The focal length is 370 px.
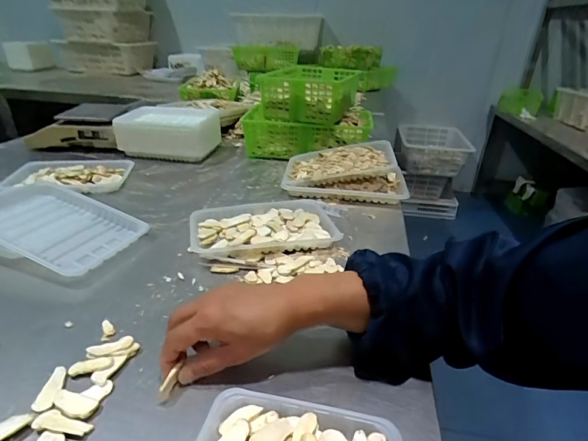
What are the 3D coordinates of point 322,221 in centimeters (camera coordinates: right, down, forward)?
(5.0, 0.2, 66.3)

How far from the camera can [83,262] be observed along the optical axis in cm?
54.6

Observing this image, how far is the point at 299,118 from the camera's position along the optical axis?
3.105 feet

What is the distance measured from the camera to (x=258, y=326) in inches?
13.97

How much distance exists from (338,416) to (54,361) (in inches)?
11.86

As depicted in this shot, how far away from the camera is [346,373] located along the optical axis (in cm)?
38.9

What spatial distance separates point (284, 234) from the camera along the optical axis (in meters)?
0.601

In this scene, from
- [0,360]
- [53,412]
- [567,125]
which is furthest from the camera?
[567,125]

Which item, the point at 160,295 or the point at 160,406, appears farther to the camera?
the point at 160,295

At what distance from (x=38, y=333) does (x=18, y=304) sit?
70mm

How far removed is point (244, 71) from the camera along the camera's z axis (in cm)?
226.6

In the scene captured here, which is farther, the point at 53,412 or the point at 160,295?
the point at 160,295

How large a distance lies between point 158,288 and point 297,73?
0.931 metres

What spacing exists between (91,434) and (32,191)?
0.500 m

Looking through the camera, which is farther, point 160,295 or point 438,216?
point 438,216

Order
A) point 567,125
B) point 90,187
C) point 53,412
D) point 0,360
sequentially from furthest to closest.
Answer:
point 567,125 > point 90,187 > point 0,360 > point 53,412

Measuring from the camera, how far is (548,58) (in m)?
2.153

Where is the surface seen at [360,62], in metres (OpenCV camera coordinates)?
(0.435, -1.033, 2.436)

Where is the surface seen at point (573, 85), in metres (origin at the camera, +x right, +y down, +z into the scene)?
(1.656, -0.801, 2.208)

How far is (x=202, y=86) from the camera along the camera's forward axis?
1506mm

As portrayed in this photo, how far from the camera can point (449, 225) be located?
2.430m

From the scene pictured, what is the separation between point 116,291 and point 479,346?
0.439 meters

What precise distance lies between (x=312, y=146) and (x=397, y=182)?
0.872ft
